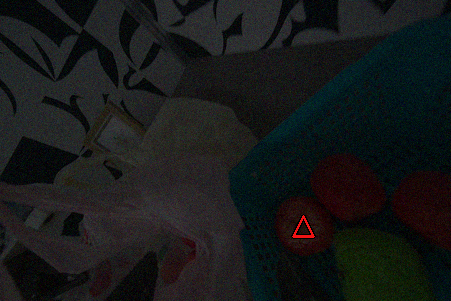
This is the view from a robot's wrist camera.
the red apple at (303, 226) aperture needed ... 62 millimetres.
